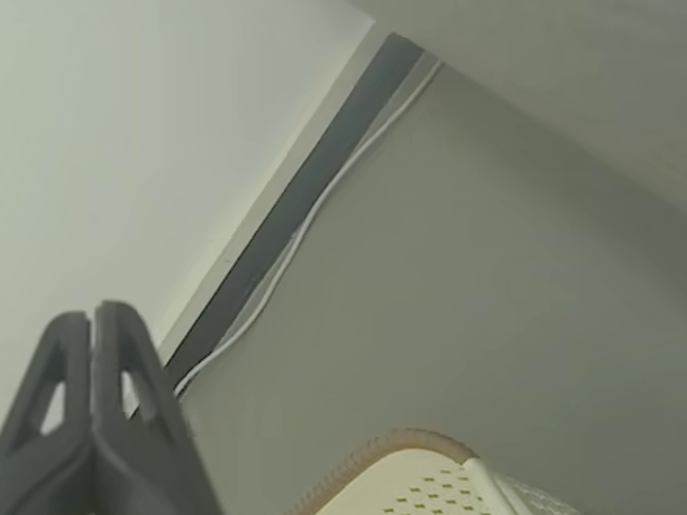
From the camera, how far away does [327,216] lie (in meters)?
0.88

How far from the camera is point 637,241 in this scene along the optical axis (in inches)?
24.18

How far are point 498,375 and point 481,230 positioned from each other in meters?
0.13

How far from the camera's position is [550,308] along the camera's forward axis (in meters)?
0.65

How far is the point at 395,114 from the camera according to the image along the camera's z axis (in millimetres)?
846

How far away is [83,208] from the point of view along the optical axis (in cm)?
77.7

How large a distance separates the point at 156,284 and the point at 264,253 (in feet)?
0.42

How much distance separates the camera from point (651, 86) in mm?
246

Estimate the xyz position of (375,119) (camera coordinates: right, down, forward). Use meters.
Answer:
(0.028, -0.147, 0.868)

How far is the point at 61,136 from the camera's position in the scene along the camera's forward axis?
2.363 ft

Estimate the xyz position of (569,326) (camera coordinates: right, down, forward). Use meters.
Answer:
(0.152, 0.050, 0.629)

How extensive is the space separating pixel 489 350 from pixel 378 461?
0.622 feet

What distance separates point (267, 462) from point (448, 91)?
410 mm

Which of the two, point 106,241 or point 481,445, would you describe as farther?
point 106,241

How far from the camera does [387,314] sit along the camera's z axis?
30.09 inches

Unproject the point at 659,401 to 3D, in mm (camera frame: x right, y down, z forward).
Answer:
(189, 91, 567)

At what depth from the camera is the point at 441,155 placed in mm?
786

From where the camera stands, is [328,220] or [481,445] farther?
[328,220]

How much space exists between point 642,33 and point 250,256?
688 millimetres

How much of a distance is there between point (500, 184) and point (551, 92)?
1.394 ft
